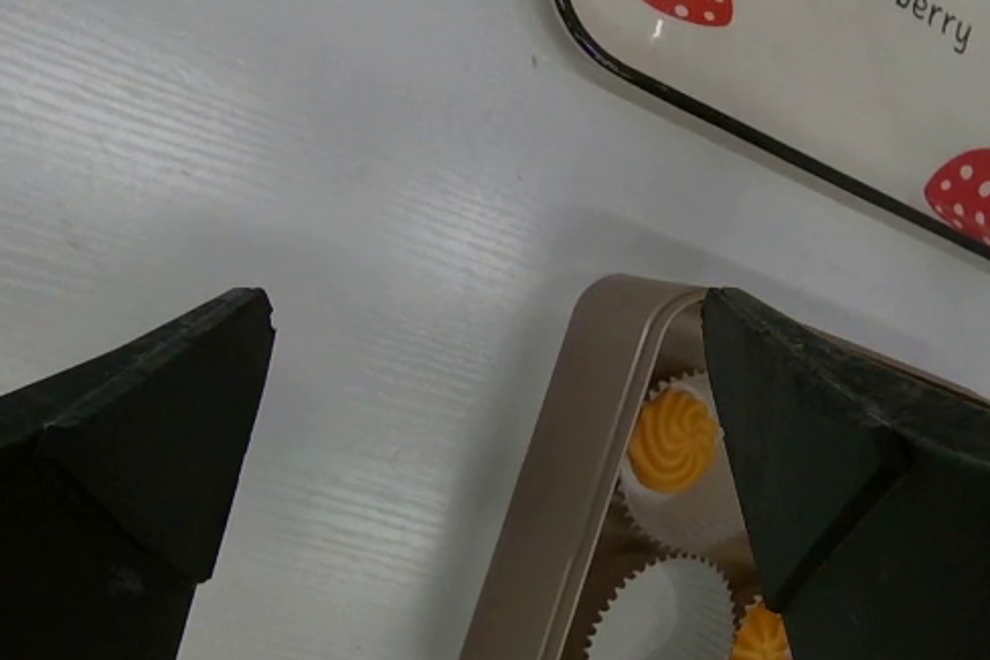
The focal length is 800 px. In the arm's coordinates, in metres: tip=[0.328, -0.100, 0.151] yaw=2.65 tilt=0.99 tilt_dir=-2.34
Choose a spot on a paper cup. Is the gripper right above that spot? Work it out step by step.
Paper cup: pixel (661, 636)
Spot straight below the gripper: (345, 279)
Gap right in the picture ~ 0.125 m
Gap up in the picture ~ -0.145 m
Picture right, in the arm's axes = (cos(yaw), sin(yaw)) = (cos(2.65), sin(2.65)) = (-0.882, 0.472)
Picture up, in the arm's axes = (-sin(yaw), cos(yaw)) = (-0.472, -0.882)
Move = gap right * picture right + gap up * picture up = 0.125 * (-0.882, 0.472) + (-0.145) * (-0.472, -0.882) = (-0.042, 0.187) m
Goal = tip + move = (0.328, -0.100) + (-0.042, 0.187) = (0.286, 0.087) m
Distance to move = sqrt((-0.042)**2 + 0.187**2) = 0.192 m
Lined up (within 0.02 m)? 0.192 >= 0.02, so no
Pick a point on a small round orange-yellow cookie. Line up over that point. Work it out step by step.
Small round orange-yellow cookie: pixel (675, 448)
Spot straight below the gripper: (345, 279)
Gap right in the picture ~ 0.130 m
Gap up in the picture ~ -0.070 m
Picture right, in the arm's axes = (cos(yaw), sin(yaw)) = (cos(2.65), sin(2.65)) = (-0.882, 0.472)
Picture up, in the arm's axes = (-sin(yaw), cos(yaw)) = (-0.472, -0.882)
Move = gap right * picture right + gap up * picture up = 0.130 * (-0.882, 0.472) + (-0.070) * (-0.472, -0.882) = (-0.082, 0.123) m
Goal = tip + move = (0.328, -0.100) + (-0.082, 0.123) = (0.246, 0.023) m
Distance to move = sqrt((-0.082)**2 + 0.123**2) = 0.148 m
Lined up before the move (within 0.02 m)? 0.148 >= 0.02, so no
